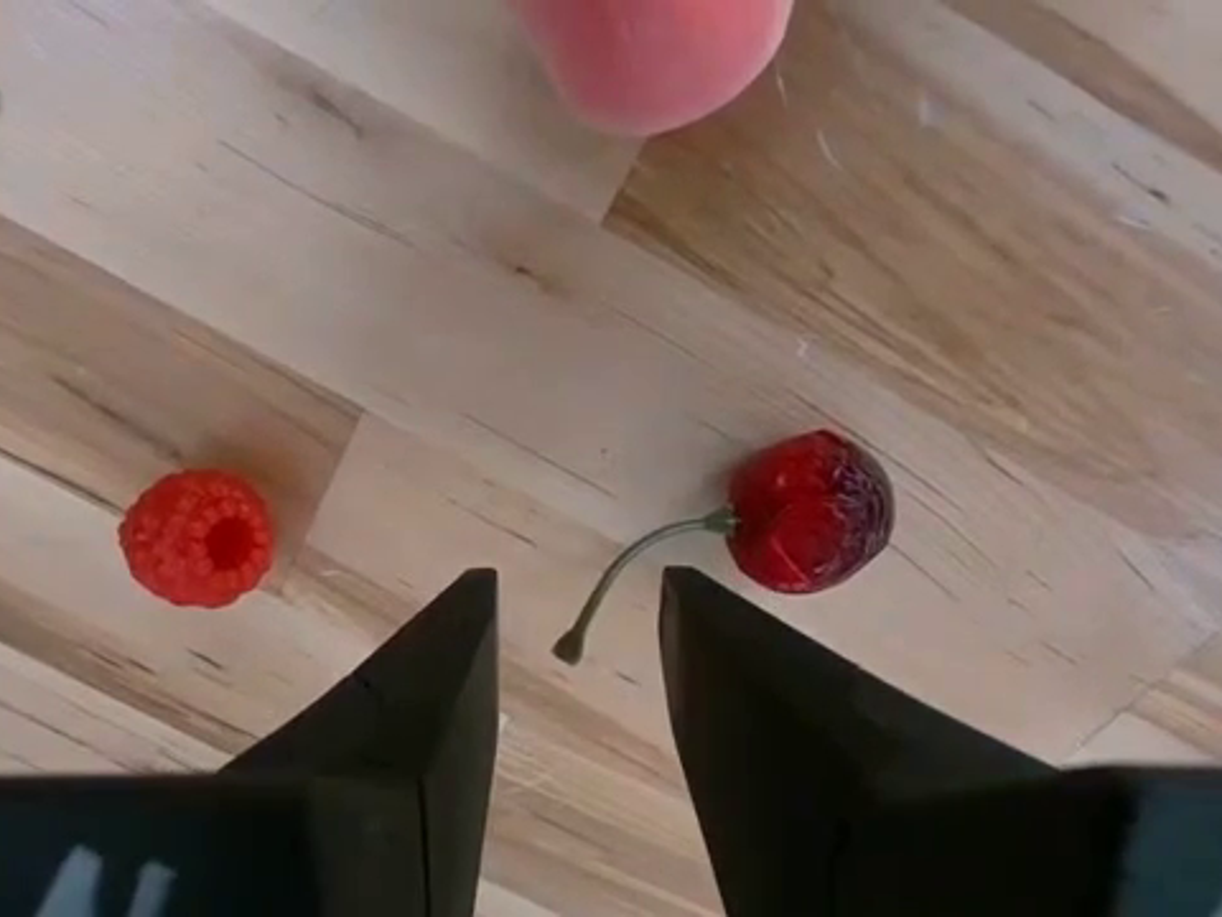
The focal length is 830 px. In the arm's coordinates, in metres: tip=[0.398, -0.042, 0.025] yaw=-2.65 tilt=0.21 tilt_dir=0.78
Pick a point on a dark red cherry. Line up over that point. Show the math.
Dark red cherry: pixel (808, 513)
Going straight down, the gripper lands at: (615, 495)
Gap right in the picture: about 0.029 m
Gap up in the picture: about 0.005 m (measured parallel to the ground, though from here the point appears below the landing spot)
Picture right, in the arm's axes = (cos(yaw), sin(yaw)) = (cos(-2.65), sin(-2.65)) = (-0.882, -0.472)
Picture up, in the arm's axes = (-sin(yaw), cos(yaw)) = (0.472, -0.882)
Move = gap right * picture right + gap up * picture up = 0.029 * (-0.882, -0.472) + 0.005 * (0.472, -0.882) = (-0.023, -0.018) m
New position = tip + move = (0.398, -0.042) + (-0.023, -0.018) = (0.375, -0.060) m
Distance to move = sqrt((-0.023)^2 + (-0.018)^2) = 0.029 m
Lined up already (within 0.02 m)? 0.029 >= 0.02, so no
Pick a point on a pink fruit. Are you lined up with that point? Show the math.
Pink fruit: pixel (655, 39)
Going straight down, the gripper lands at: (615, 495)
Gap right in the picture: about 0.003 m
Gap up in the picture: about 0.067 m
Picture right, in the arm's axes = (cos(yaw), sin(yaw)) = (cos(-2.65), sin(-2.65)) = (-0.882, -0.472)
Picture up, in the arm's axes = (-sin(yaw), cos(yaw)) = (0.472, -0.882)
Move = gap right * picture right + gap up * picture up = 0.003 * (-0.882, -0.472) + 0.067 * (0.472, -0.882) = (0.029, -0.061) m
New position = tip + move = (0.398, -0.042) + (0.029, -0.061) = (0.427, -0.103) m
Distance to move = sqrt(0.029^2 + (-0.061)^2) = 0.068 m
Lined up (within 0.02 m)? 0.068 >= 0.02, so no
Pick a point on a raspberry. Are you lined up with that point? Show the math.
Raspberry: pixel (197, 538)
Going straight down, the gripper lands at: (615, 495)
Gap right in the picture: about -0.063 m
Gap up in the picture: about -0.004 m
Picture right, in the arm's axes = (cos(yaw), sin(yaw)) = (cos(-2.65), sin(-2.65)) = (-0.882, -0.472)
Picture up, in the arm's axes = (-sin(yaw), cos(yaw)) = (0.472, -0.882)
Move = gap right * picture right + gap up * picture up = -0.063 * (-0.882, -0.472) + (-0.004) * (0.472, -0.882) = (0.054, 0.033) m
New position = tip + move = (0.398, -0.042) + (0.054, 0.033) = (0.452, -0.009) m
Distance to move = sqrt(0.054^2 + 0.033^2) = 0.063 m
Lined up (within 0.02 m)? 0.063 >= 0.02, so no
